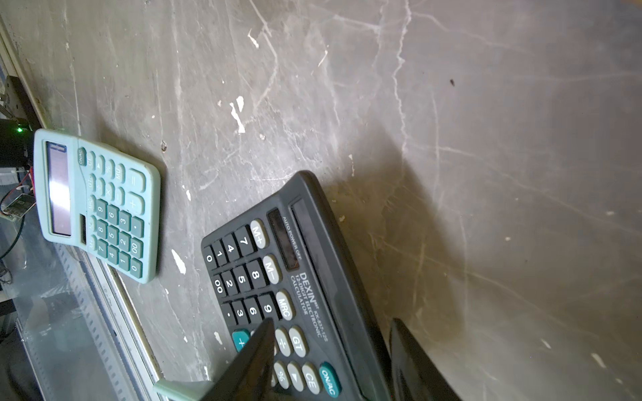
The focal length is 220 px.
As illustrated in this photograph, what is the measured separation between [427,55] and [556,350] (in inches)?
5.71

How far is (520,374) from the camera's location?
0.111 meters

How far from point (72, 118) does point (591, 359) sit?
0.521m

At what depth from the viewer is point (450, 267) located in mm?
120

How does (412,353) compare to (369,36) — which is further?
(369,36)

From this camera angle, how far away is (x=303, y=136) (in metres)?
0.149

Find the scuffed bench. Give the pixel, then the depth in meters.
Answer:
(521,104), 0.101 meters

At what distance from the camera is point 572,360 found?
10.2cm

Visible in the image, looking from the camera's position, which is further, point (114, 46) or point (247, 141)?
point (114, 46)

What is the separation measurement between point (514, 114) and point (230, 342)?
25.4cm

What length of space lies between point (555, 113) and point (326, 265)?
118 millimetres

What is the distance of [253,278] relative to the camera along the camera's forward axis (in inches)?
5.84

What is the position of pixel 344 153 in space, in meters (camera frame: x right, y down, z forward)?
(0.011, -0.027, 0.139)

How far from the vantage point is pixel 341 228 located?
14.5 centimetres

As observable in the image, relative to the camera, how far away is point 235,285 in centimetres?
16.1

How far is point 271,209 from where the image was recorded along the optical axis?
0.129 meters

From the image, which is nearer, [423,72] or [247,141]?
[423,72]

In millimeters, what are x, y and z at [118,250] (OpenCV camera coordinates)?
(-223, 49, 241)
